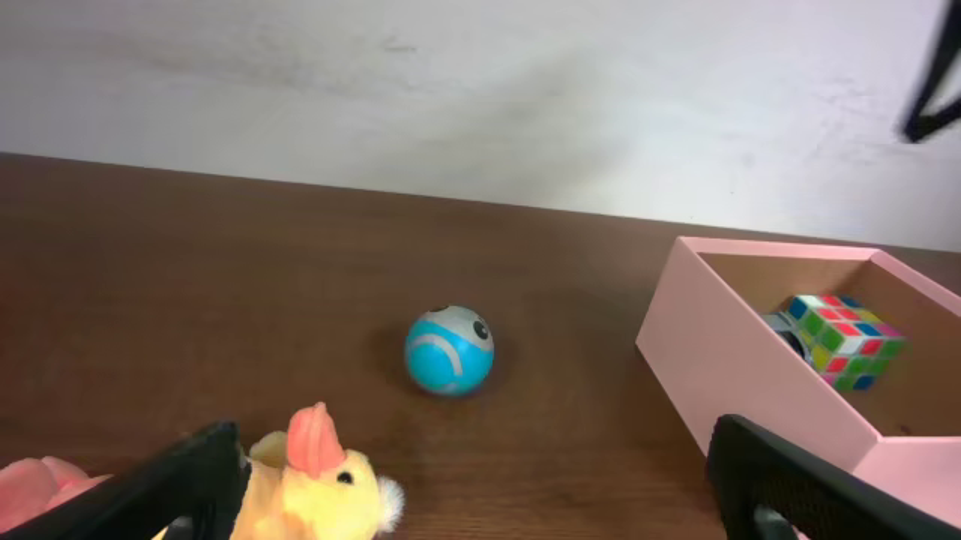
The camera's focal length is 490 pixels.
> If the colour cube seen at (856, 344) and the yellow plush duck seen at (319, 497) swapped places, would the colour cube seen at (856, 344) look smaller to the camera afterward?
No
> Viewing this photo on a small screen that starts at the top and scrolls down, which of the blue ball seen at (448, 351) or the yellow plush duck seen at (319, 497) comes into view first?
The blue ball
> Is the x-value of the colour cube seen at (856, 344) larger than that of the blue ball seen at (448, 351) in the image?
Yes
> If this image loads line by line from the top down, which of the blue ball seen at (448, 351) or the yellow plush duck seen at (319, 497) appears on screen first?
The blue ball
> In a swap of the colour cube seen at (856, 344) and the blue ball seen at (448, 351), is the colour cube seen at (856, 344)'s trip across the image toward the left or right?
Left
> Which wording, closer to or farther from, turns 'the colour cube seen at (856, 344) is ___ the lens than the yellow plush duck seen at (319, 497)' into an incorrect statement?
Closer to
